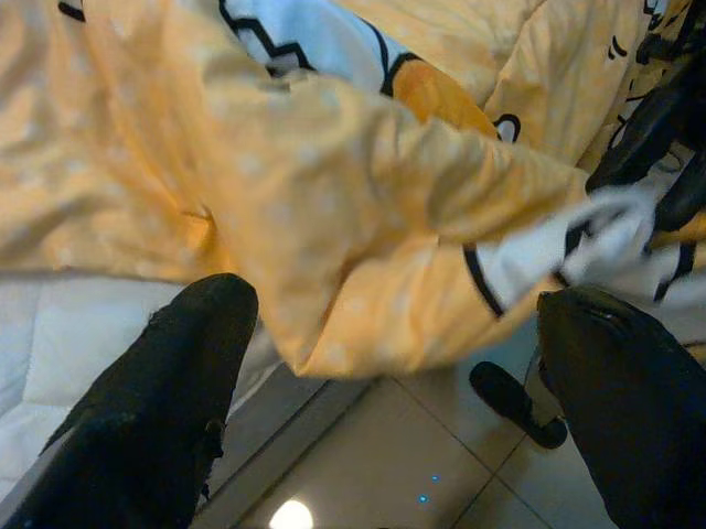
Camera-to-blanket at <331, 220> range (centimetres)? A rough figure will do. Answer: Approximately 25 cm.
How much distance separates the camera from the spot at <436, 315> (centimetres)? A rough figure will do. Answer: Approximately 24 cm.
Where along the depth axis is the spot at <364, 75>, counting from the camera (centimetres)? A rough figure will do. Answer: Approximately 29 cm.
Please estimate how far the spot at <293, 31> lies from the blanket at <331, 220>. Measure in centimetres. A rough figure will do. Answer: Approximately 11 cm.
